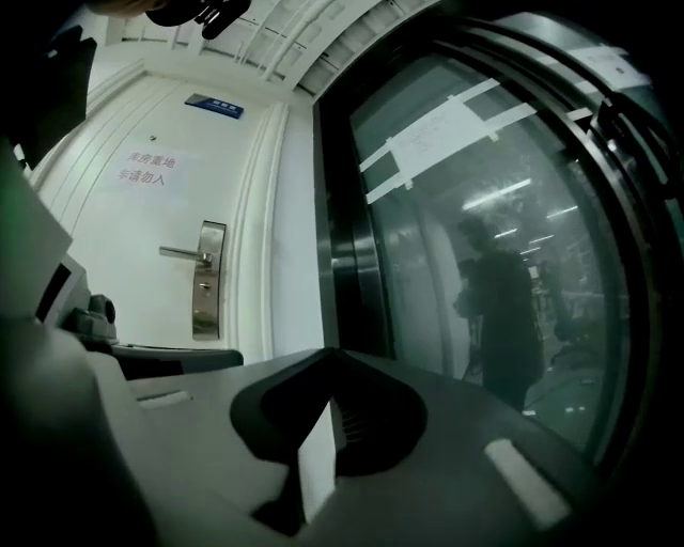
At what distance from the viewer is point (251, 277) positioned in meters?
0.41

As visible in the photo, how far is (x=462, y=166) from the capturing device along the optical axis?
1.126 feet

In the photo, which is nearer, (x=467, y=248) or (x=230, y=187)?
(x=467, y=248)

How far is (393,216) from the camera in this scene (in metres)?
0.51

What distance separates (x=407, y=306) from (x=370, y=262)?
19.9 centimetres

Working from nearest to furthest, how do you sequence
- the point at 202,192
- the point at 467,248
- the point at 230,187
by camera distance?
1. the point at 467,248
2. the point at 202,192
3. the point at 230,187

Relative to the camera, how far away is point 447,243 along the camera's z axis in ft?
1.24

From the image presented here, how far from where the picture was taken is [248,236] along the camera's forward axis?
437 mm

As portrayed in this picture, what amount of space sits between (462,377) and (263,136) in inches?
43.17

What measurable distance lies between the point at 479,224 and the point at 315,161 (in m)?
0.74

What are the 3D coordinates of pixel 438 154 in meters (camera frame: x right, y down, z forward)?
(0.308, -0.357, 0.393)

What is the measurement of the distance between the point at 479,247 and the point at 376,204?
37.6 cm

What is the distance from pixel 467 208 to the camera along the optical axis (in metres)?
0.34

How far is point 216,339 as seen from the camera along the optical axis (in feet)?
1.12

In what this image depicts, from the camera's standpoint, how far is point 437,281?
0.39 meters

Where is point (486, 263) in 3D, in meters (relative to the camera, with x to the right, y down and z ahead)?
(0.344, -0.013, 0.300)

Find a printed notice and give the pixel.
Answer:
[142, 172]

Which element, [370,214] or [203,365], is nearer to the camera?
[203,365]
